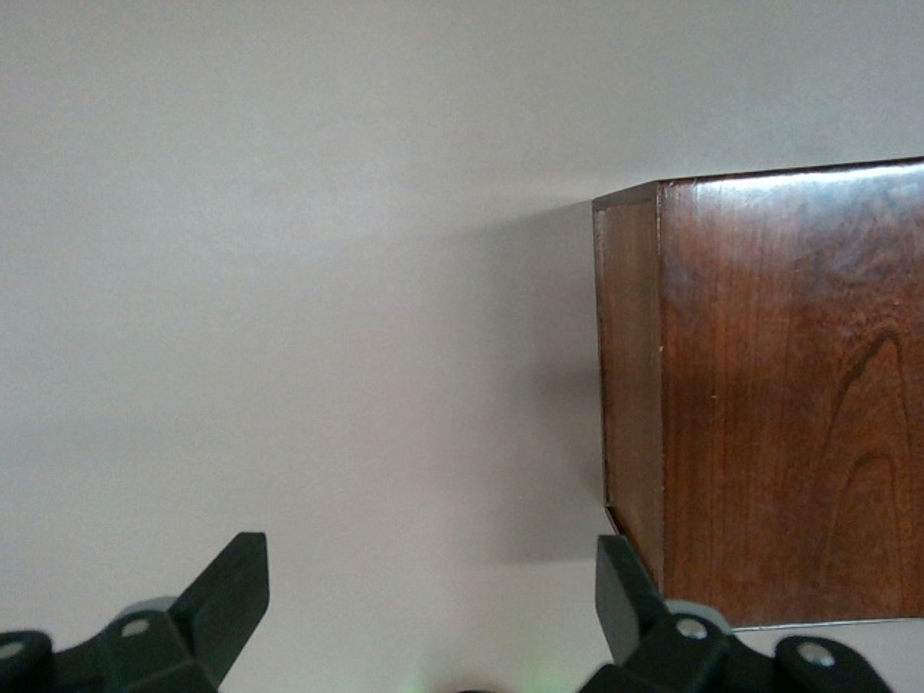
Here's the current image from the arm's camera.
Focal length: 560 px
Q: Is the box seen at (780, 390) still farther away than 0.36 m along the line the tool tip is pointing?
A: no
Q: Where is the box left-right relative to the gripper fingers, and how far? Tell me briefly.
A: Estimate: 0.232 m right.
